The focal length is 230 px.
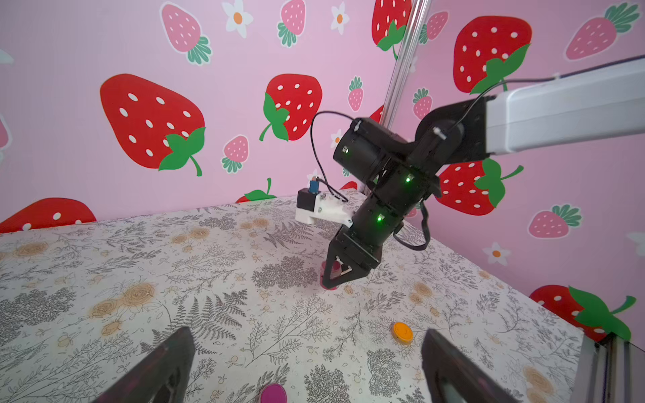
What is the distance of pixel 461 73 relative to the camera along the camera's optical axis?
25.37 inches

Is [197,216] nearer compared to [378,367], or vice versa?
[378,367]

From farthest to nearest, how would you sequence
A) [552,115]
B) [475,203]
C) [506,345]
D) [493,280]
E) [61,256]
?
[475,203] → [493,280] → [506,345] → [61,256] → [552,115]

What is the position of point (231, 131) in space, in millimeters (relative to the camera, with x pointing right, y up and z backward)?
(-217, 187, -586)

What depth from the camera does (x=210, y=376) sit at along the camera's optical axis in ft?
0.90

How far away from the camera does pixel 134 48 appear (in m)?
0.42

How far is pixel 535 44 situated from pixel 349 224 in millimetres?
627

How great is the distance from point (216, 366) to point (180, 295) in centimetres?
12.9

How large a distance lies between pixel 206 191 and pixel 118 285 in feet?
1.01

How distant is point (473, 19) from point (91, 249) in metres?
1.01

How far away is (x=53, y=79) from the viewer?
38.2 centimetres

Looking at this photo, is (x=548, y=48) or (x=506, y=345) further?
(x=548, y=48)

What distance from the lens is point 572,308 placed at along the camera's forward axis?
0.54m

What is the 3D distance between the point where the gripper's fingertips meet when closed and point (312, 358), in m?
0.26

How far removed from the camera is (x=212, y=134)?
0.56 m

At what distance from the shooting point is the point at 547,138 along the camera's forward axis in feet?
0.68

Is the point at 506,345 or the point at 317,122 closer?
the point at 506,345

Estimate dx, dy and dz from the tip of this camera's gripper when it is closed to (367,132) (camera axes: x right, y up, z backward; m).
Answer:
(0.064, 0.139, -0.184)

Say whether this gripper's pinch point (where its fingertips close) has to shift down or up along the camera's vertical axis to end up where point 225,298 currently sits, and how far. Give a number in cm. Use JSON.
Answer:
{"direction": "down", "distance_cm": 8.7}

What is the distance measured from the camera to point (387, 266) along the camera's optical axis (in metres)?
0.51

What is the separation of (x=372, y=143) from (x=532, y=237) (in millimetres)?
581

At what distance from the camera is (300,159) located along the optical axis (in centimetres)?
74.8

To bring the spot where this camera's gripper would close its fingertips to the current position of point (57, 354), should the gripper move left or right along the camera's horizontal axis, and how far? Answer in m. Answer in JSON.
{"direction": "left", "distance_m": 0.305}

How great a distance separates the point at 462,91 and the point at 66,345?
946 mm

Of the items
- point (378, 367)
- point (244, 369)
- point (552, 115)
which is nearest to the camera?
point (552, 115)

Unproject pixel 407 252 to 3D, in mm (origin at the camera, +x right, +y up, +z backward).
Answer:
(236, -104, -570)

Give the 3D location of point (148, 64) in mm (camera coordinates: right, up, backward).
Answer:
(-326, 264, -441)
